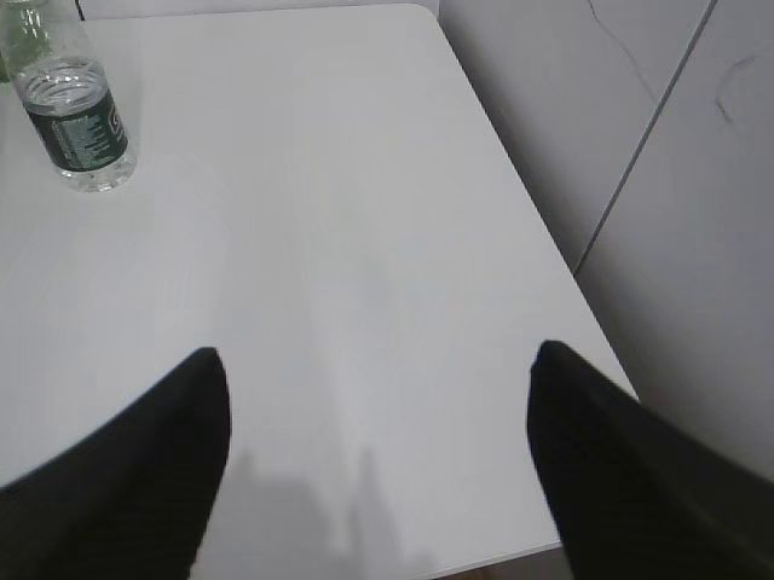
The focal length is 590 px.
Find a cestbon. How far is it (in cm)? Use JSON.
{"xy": [76, 115], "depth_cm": 40.8}
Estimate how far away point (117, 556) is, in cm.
7.4
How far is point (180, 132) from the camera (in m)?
0.503
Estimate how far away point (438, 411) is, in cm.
36.5
